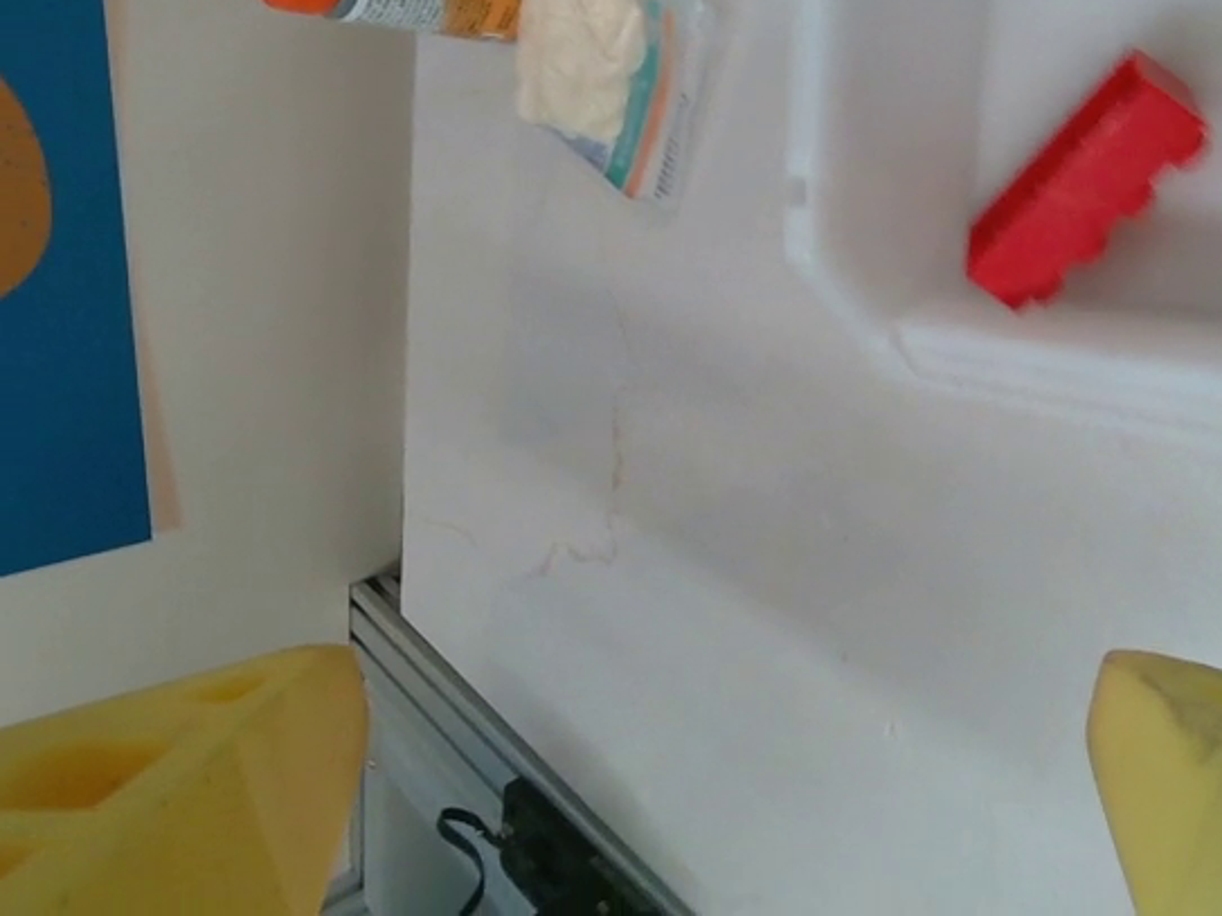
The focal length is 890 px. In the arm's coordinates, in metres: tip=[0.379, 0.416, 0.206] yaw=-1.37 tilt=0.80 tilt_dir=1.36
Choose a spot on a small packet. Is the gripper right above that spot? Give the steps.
Small packet: pixel (604, 50)
Spot straight below the gripper: (1182, 437)
Error right in the image ≈ -0.238 m
Error up in the image ≈ 0.117 m
Image right, in the arm's axes = (cos(yaw), sin(yaw)) = (cos(-1.37), sin(-1.37)) = (0.199, -0.980)
Image up, in the arm's axes = (-sin(yaw), cos(yaw)) = (0.980, 0.199)
Move = error right · image right + error up · image up = -0.238 · (0.199, -0.980) + 0.117 · (0.980, 0.199) = (0.067, 0.257) m
New position = tip + move = (0.379, 0.416) + (0.067, 0.257) = (0.446, 0.673) m
Distance to move = √(0.067² + 0.257²) = 0.266 m
Lined up (within 0.02 m)? 0.266 ≥ 0.02, so no
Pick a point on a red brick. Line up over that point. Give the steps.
Red brick: pixel (1088, 178)
Spot straight below the gripper: (1182, 437)
Error right in the image ≈ -0.027 m
Error up in the image ≈ 0.060 m
Image right, in the arm's axes = (cos(yaw), sin(yaw)) = (cos(-1.37), sin(-1.37)) = (0.199, -0.980)
Image up, in the arm's axes = (-sin(yaw), cos(yaw)) = (0.980, 0.199)
Move = error right · image right + error up · image up = -0.027 · (0.199, -0.980) + 0.060 · (0.980, 0.199) = (0.053, 0.038) m
New position = tip + move = (0.379, 0.416) + (0.053, 0.038) = (0.432, 0.454) m
Distance to move = √(0.053² + 0.038²) = 0.065 m
Lined up before the move (within 0.02 m)? 0.065 ≥ 0.02, so no
